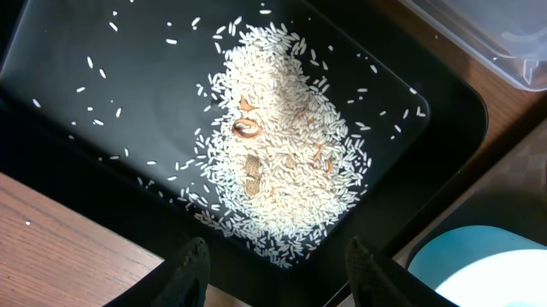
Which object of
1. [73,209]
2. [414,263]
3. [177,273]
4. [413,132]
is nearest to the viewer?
[177,273]

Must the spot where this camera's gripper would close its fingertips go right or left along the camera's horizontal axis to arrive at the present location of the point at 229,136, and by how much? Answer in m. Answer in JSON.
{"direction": "left", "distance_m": 0.030}

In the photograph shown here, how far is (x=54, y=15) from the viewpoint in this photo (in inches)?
6.49

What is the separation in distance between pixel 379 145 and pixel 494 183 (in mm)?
93

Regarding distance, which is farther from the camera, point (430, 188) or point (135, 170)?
point (135, 170)

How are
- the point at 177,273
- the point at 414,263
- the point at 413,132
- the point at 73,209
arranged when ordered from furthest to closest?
the point at 414,263
the point at 413,132
the point at 73,209
the point at 177,273

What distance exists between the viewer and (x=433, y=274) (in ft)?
0.611

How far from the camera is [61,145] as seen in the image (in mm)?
190

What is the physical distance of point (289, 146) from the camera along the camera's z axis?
0.187m

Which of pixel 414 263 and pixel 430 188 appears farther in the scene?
pixel 414 263

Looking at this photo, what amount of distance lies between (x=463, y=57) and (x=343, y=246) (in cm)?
15.1

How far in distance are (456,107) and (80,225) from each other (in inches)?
10.95

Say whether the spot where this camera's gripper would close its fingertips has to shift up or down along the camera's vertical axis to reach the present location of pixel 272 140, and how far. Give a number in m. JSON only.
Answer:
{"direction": "up", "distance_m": 0.043}

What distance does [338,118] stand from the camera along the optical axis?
0.185 meters

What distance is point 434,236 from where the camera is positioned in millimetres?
215

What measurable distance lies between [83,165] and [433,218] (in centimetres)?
25.6

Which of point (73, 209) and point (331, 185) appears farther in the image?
point (331, 185)

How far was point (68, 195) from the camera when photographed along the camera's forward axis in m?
0.164

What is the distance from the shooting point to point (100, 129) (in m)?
0.188

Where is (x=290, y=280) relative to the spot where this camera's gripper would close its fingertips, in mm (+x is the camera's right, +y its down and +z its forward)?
(12, 67, 126)

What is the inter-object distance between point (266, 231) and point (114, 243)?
12.4 cm

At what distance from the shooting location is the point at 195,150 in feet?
0.631

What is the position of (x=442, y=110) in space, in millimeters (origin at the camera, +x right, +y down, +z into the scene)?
(106, -28, 176)

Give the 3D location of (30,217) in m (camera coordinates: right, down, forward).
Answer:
(-0.190, 0.049, 0.213)

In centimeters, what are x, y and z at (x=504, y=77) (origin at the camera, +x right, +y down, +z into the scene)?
(14.6, -4.9, 17.5)

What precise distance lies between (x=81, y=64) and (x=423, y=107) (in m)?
0.223

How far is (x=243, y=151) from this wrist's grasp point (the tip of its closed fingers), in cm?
10.3
